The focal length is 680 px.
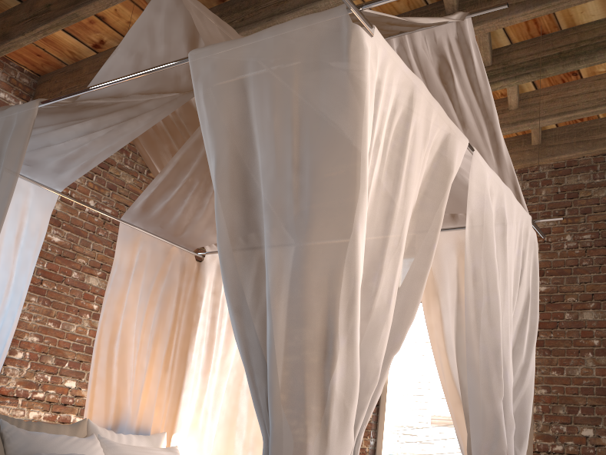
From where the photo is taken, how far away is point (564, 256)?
4.92 meters

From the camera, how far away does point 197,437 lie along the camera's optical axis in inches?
162

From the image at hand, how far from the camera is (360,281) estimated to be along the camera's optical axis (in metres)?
1.74

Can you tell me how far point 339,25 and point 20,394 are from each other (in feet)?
12.9

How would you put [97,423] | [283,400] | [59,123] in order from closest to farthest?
[283,400]
[59,123]
[97,423]

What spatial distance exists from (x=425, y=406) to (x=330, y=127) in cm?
385

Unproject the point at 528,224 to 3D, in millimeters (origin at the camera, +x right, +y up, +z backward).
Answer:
(1073, 13, -3185)

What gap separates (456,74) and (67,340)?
3618 mm

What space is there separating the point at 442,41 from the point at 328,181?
1.39 metres

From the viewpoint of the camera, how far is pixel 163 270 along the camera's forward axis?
4.29 m

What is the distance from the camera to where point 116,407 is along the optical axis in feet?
12.7

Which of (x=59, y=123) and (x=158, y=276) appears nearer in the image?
(x=59, y=123)

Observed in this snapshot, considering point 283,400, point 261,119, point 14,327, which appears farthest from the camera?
point 14,327

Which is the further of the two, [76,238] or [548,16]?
[76,238]

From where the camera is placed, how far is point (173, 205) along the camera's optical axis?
4072 mm

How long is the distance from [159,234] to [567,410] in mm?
2987

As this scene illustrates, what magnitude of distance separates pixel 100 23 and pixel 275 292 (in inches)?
132

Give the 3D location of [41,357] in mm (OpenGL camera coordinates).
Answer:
(-1890, -940, -4968)

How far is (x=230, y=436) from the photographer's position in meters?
3.91

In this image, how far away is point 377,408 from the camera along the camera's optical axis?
5438 mm

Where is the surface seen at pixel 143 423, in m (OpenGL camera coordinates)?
(-0.94, -1.16, -4.02)

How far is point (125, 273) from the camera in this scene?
404 centimetres
